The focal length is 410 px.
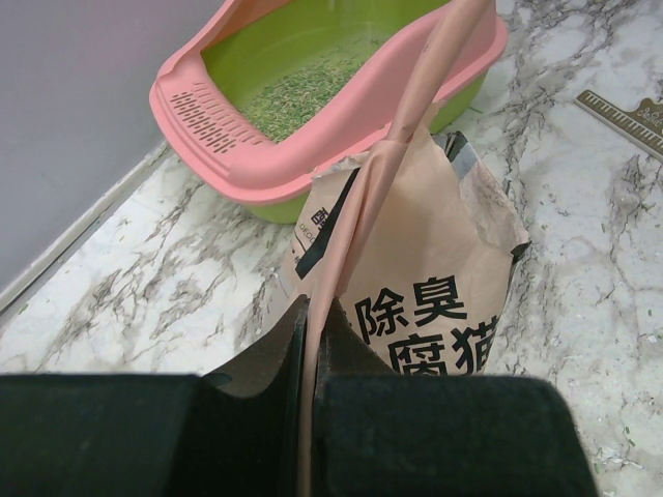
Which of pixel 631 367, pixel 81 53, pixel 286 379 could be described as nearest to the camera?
pixel 286 379

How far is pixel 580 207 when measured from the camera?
39.3 cm

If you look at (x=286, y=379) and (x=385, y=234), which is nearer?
(x=286, y=379)

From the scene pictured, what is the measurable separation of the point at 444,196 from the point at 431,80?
5.9cm

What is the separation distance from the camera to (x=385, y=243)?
16.1 centimetres

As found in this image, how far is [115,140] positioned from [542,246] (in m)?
0.503

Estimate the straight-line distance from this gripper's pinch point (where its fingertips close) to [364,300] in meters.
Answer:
0.027

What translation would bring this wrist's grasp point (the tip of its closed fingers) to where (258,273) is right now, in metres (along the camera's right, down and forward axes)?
(-0.071, 0.002, 0.264)

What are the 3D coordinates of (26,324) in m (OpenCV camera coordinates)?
(-0.330, 0.075, 0.429)

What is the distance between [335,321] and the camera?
0.113m

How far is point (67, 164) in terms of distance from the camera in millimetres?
466

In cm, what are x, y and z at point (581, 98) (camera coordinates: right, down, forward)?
(28.3, -17.8, 46.1)

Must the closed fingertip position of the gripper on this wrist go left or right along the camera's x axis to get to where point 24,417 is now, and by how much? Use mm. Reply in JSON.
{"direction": "left", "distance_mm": 17}

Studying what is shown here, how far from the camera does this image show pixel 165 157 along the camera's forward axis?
0.531m

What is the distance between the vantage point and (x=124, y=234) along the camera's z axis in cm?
47.1

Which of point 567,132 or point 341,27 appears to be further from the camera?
point 341,27

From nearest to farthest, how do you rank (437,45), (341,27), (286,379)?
(286,379), (437,45), (341,27)

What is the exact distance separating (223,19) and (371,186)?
0.455m

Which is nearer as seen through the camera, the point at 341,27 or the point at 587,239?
the point at 587,239

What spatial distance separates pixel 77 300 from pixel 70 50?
0.266 m

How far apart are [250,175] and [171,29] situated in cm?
29.5

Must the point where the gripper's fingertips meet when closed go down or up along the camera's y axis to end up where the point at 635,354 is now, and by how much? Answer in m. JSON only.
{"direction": "down", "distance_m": 0.061}

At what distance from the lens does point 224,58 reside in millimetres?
506

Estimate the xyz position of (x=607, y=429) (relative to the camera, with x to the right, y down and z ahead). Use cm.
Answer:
(20.1, 12.9, 29.7)

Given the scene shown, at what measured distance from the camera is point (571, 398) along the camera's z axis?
1.020 ft

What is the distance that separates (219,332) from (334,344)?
1.040ft

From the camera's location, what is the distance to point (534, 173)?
422 mm
